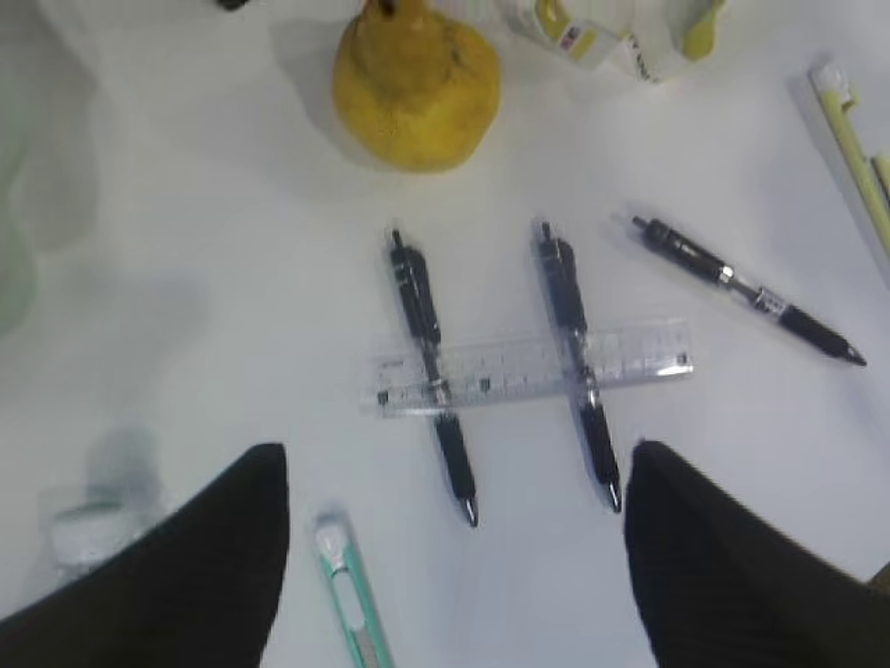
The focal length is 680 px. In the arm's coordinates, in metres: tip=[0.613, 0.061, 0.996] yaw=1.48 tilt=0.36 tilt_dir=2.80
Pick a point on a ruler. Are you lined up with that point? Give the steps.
Ruler: pixel (654, 351)
Spot straight below the gripper: (410, 368)
Offset right in the picture ≈ 0.126 m
Offset up in the picture ≈ 0.009 m
Picture right, in the arm's axes = (cos(yaw), sin(yaw)) = (cos(1.48), sin(1.48)) = (0.091, 0.996)
Picture up, in the arm's axes = (-sin(yaw), cos(yaw)) = (-0.996, 0.091)
Move = offset right × picture right + offset up × picture up = 0.126 × (0.091, 0.996) + 0.009 × (-0.996, 0.091) = (0.003, 0.126) m
Goal = tip + move = (0.613, 0.061) + (0.003, 0.126) = (0.616, 0.187) m
Distance to move = √(0.003² + 0.126²) = 0.126 m
Lined up (within 0.02 m)? 0.126 ≥ 0.02, so no
